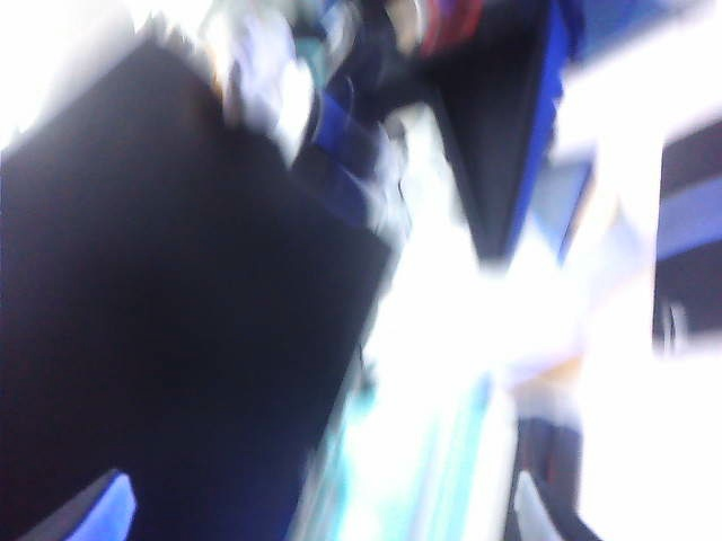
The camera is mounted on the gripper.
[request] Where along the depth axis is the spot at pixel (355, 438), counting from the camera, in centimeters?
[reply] about 55.1 centimeters
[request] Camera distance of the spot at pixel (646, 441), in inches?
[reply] about 16.4 inches
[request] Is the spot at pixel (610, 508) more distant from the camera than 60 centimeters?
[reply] no
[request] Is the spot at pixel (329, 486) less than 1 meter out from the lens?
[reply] yes
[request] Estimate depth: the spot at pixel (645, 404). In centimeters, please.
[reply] about 43.7 centimeters
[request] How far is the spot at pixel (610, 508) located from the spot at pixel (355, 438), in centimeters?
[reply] about 25.2 centimeters
